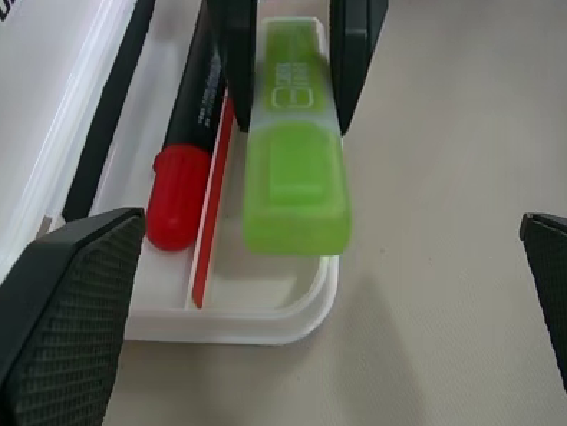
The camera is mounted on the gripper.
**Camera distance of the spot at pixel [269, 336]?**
0.149 m

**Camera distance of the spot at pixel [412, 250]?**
0.162 m

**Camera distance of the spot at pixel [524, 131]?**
0.179 m

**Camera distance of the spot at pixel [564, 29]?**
0.201 m

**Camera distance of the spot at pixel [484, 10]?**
0.210 m

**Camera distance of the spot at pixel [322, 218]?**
0.133 m

